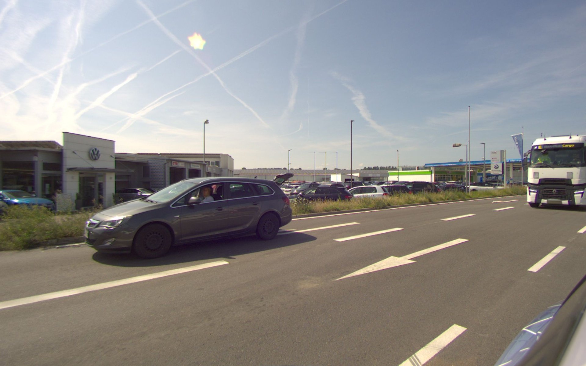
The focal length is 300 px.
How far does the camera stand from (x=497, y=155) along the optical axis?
3368 cm

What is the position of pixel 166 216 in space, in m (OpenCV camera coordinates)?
(-2.31, 0.66, 5.71)

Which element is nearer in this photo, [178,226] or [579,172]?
[178,226]

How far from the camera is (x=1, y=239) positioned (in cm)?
634

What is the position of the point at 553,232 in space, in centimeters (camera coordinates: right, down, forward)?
(755, 145, 867)

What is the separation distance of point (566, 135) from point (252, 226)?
59.6 ft

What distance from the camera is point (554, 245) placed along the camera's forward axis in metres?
6.95

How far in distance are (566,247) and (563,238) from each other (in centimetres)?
139

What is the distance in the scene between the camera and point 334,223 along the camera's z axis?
33.0 feet

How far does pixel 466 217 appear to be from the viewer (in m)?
11.9

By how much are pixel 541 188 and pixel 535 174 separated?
2.43 ft

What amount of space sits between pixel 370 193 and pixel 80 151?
64.8 feet

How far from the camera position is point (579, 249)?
662cm

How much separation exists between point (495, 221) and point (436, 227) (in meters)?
3.12

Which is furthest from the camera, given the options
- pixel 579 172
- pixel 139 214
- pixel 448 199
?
pixel 448 199

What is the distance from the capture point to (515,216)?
12.3 meters

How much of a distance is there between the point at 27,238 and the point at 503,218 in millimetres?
14762

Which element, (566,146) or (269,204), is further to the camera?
(566,146)

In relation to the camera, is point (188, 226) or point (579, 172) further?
point (579, 172)

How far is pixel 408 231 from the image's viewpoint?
8514mm

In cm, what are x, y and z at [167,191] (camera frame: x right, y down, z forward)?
(-289, 28, 723)

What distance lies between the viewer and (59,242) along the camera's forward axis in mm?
6655

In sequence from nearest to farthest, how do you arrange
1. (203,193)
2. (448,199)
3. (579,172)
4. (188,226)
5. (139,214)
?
(139,214) → (188,226) → (203,193) → (579,172) → (448,199)
